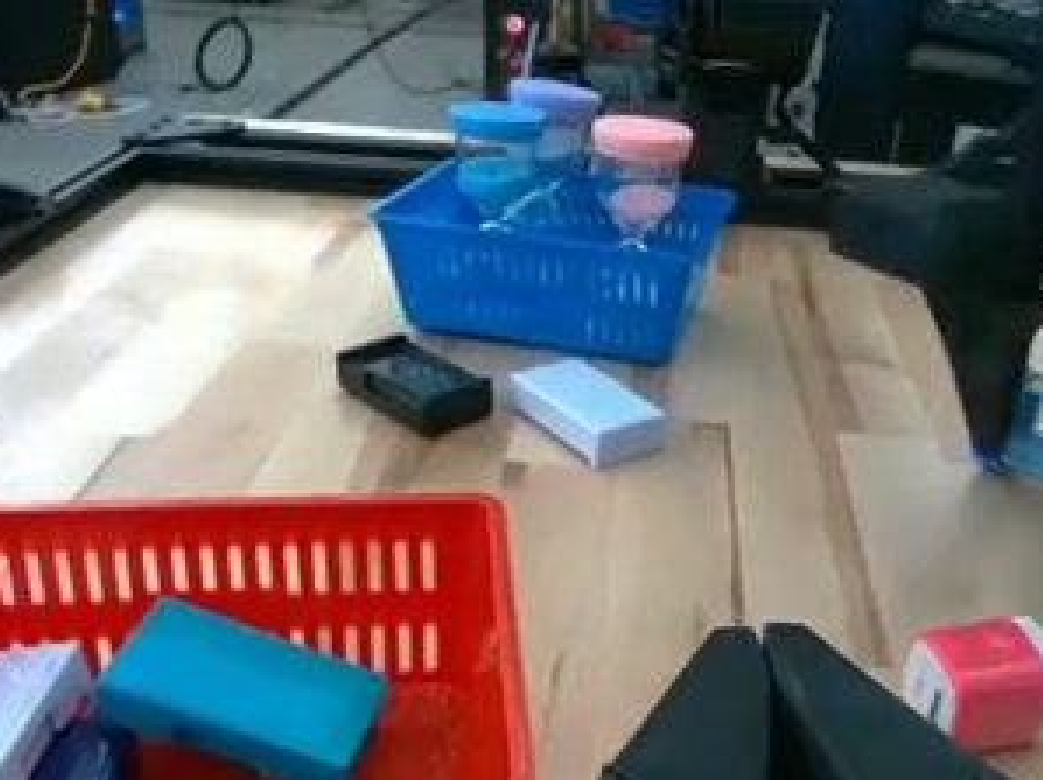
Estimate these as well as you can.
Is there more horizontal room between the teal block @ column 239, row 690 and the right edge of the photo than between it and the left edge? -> yes
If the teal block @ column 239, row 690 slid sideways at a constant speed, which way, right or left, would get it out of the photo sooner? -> left
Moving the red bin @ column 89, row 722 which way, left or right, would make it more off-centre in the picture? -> left
